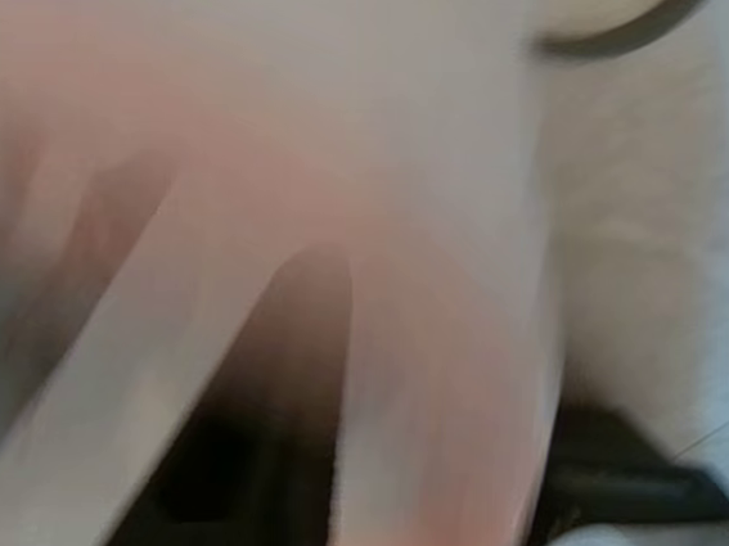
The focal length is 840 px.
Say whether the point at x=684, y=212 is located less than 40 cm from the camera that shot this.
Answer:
nope
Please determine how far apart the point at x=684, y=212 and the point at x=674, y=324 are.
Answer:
110 mm
